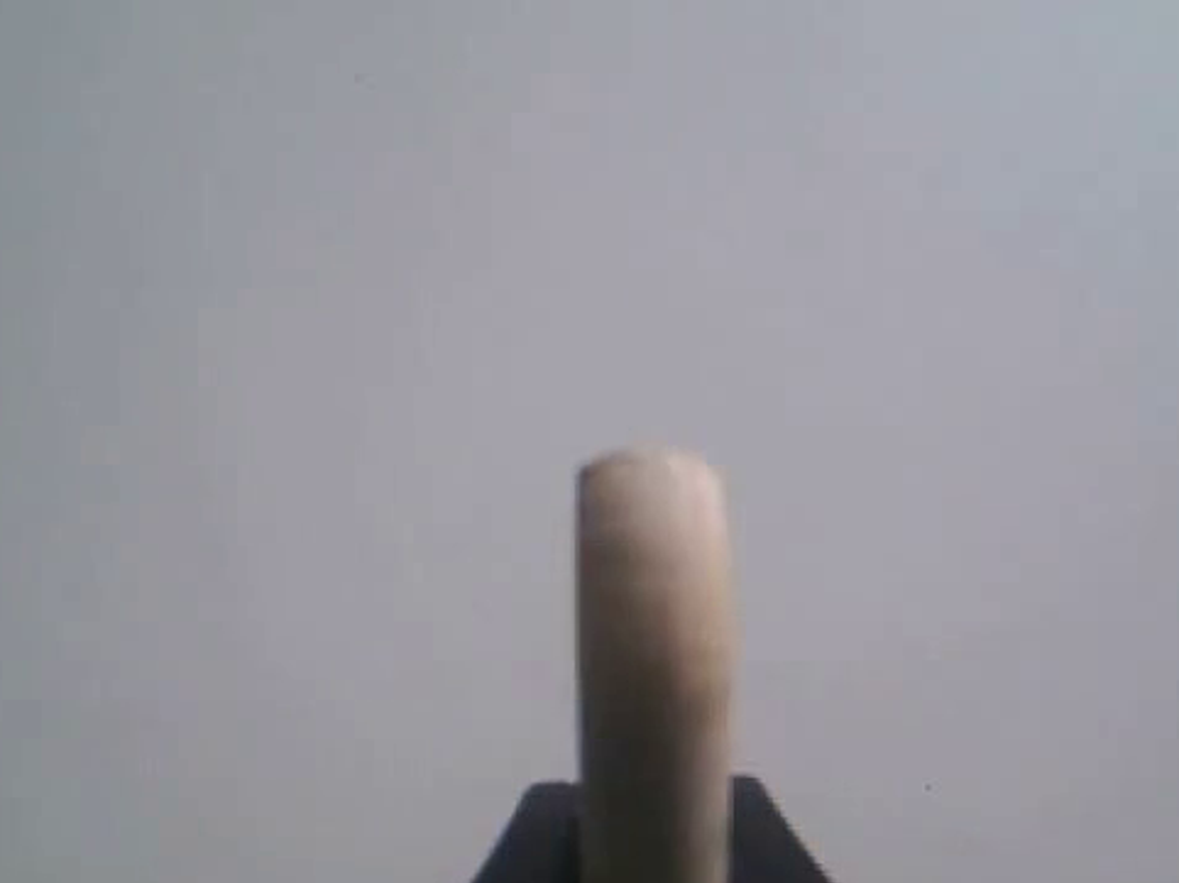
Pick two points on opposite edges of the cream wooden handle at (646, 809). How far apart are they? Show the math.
True size ≈ 1.1 cm
Endpoints: (583, 809), (730, 809)
Size in pixels = 730 - 583 = 147 px
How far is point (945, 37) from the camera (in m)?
0.485
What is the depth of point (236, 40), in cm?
45.3
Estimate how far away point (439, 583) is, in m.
0.534
